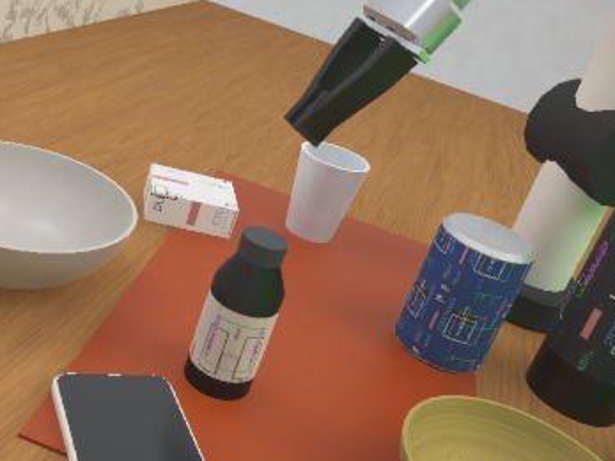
Between the bottle seen at x=238, y=316 and the can seen at x=463, y=293, the more distant from the lens is the can.
Measured from the camera, the box seen at x=190, y=201 is 28.8 in away.
Ranking pixel x=456, y=440 and pixel x=426, y=109 by depth, the farther comes out as pixel x=426, y=109.
In this image, the depth of pixel x=147, y=433 is roughly 18.4 in.
The picture puts pixel x=438, y=2 at a depth of 23.9 in.
